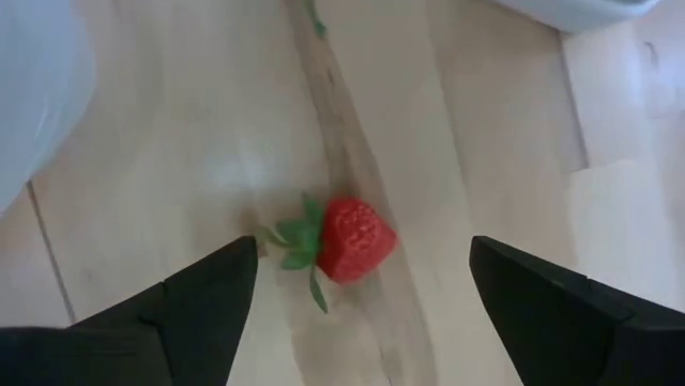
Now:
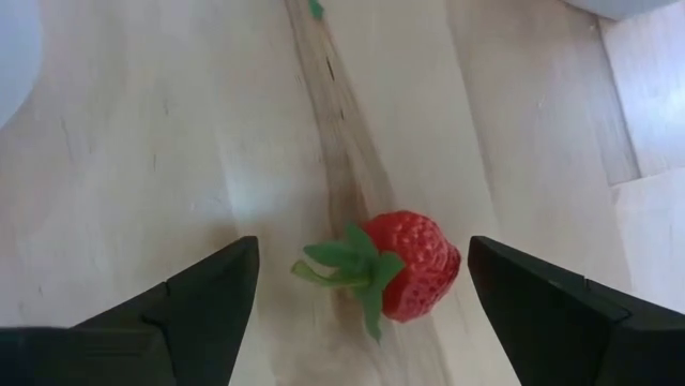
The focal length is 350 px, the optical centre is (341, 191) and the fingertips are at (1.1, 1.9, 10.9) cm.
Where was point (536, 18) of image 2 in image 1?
[506, 31]
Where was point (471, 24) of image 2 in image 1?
[450, 38]
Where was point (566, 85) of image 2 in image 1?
[529, 89]
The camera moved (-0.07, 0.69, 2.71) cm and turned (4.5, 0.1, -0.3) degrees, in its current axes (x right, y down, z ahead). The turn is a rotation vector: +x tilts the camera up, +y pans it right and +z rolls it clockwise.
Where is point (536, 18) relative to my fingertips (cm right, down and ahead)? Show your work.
In image 1: (506, 31)
Lens distortion: small
With the camera's turn undone = (506, 31) rotated by (-4.5, -0.1, 0.3) degrees = (501, 64)
Parallax in y = 64 - 18 = 46 px
Pixels from centre = 64 - 191 = -127 px
Depth = (focal length * move down - pixels from centre * move ahead) / parallax = (350 * 0.69 - (-127) * 2.71) / 46 = (241.5 - (-344.17)) / 46 = 585.67 / 46 = 12.7 cm
Right of the camera = (x - centre x) * depth / focal length = (536 - 341) * 12.7 / 350 = 7.1 cm
Down from the camera = (y - centre y) * depth / focal length = (18 - 191) * 12.7 / 350 = -6.3 cm
From the fingertips = (right, down, depth) - fingertips = (7.1, -6.3, 12.7) - (1.1, 1.9, 10.9) = (6.0, -8.2, 1.8) cm
Would the fingertips close on that exact spot? no
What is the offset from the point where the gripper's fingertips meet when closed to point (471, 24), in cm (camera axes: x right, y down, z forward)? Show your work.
In image 1: (450, 38)
Lens distortion: small
With the camera's turn undone = (450, 38) rotated by (-4.5, -0.1, 0.3) degrees = (447, 70)
Parallax in y = 70 - 24 = 46 px
Pixels from centre = 70 - 191 = -121 px
Depth = (focal length * move down - pixels from centre * move ahead) / parallax = (350 * 0.69 - (-121) * 2.71) / 46 = (241.5 - (-327.91)) / 46 = 569.41 / 46 = 12.4 cm
Right of the camera = (x - centre x) * depth / focal length = (471 - 341) * 12.4 / 350 = 4.6 cm
Down from the camera = (y - centre y) * depth / focal length = (24 - 191) * 12.4 / 350 = -5.9 cm
From the fingertips = (right, down, depth) - fingertips = (4.6, -5.9, 12.4) - (1.1, 1.9, 10.9) = (3.5, -7.8, 1.5) cm
Would the fingertips close on that exact spot? no
